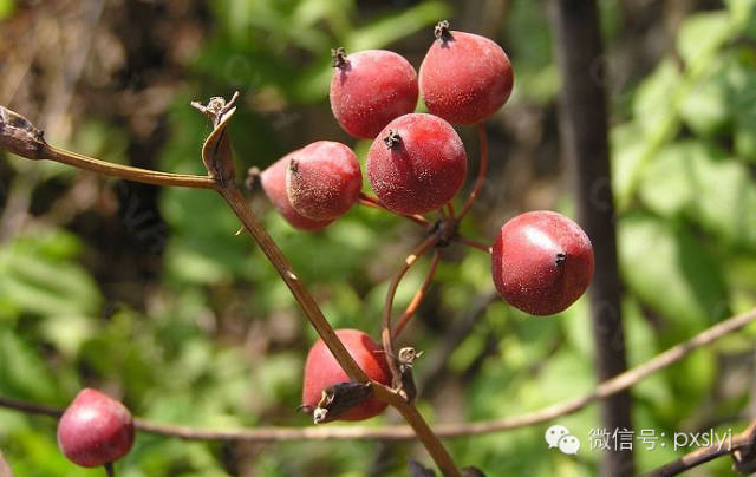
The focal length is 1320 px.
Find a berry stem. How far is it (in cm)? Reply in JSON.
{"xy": [292, 280], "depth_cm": 12.9}
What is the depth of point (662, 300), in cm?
21.3
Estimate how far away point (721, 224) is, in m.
0.210
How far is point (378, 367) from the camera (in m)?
0.143
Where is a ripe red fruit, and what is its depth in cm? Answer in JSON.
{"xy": [541, 262], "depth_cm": 13.5}
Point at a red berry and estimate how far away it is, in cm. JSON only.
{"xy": [464, 77], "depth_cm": 14.7}
